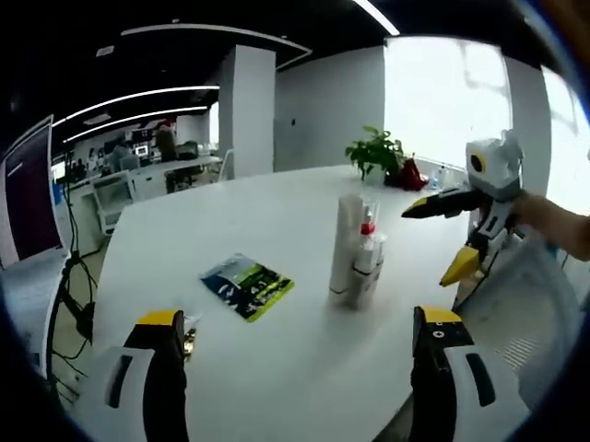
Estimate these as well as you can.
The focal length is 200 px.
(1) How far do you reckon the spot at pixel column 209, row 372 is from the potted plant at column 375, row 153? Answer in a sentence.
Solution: As the crow flies, the spot at pixel column 209, row 372 to the potted plant at column 375, row 153 is 1.15 m.
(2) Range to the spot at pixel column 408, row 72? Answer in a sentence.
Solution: The estimated depth of the spot at pixel column 408, row 72 from the camera is 1.67 m.
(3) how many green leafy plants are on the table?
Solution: one
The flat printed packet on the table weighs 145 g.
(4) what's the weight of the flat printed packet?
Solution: The flat printed packet weighs 145 g.
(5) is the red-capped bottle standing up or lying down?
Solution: standing up
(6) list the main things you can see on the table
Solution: flat printed packet, white cylinder, red-capped bottle, green plant, small shiny gold item
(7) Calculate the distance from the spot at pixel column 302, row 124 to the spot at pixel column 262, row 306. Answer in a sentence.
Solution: The direct distance between the spot at pixel column 302, row 124 and the spot at pixel column 262, row 306 works out to 3.41 m.
